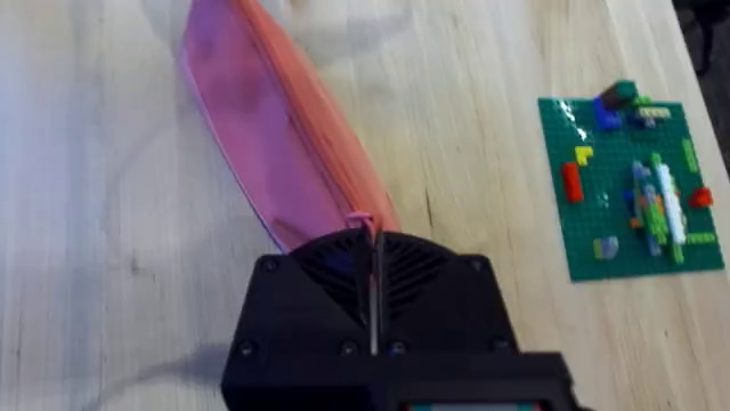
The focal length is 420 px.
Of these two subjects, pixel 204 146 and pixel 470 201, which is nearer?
pixel 204 146

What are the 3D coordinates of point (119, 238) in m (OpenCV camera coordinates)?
(-0.165, 0.025, 0.273)

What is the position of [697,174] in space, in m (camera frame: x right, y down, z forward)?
(0.308, -0.024, 0.392)

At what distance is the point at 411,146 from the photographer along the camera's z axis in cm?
33.6

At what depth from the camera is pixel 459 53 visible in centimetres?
36.9

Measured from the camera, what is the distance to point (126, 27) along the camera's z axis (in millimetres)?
307

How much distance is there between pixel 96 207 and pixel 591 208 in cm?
37.9

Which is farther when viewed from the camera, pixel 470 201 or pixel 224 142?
pixel 470 201

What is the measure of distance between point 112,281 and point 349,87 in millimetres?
218

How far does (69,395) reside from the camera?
24.8 cm

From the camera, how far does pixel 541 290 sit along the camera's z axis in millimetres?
333

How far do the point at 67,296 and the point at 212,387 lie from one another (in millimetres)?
106

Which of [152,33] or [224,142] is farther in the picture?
[152,33]

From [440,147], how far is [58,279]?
0.923 feet

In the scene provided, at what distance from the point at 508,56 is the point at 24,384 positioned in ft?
1.403

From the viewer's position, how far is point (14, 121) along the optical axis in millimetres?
276

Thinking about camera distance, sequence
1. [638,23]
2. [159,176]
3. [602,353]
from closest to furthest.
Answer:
[159,176] → [602,353] → [638,23]

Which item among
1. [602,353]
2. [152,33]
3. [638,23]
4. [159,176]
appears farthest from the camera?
[638,23]

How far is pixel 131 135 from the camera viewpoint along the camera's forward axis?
290 millimetres

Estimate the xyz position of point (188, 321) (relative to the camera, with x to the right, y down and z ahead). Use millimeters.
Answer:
(-118, 79, 271)

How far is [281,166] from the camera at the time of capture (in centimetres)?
24.0

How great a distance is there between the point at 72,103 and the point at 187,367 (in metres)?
0.196

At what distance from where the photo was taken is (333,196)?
0.750ft
